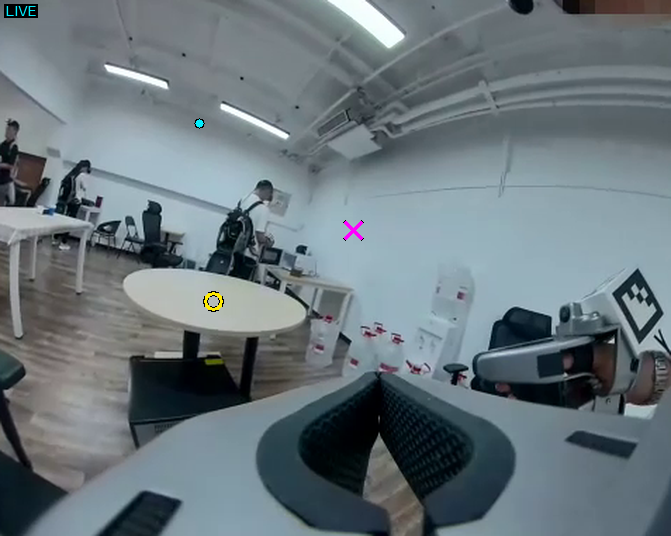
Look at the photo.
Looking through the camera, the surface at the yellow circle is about 1.06 m away.
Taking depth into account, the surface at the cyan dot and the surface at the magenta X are 4.66 m apart.
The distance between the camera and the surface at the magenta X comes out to 3.71 m.
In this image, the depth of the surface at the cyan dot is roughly 4.23 m.
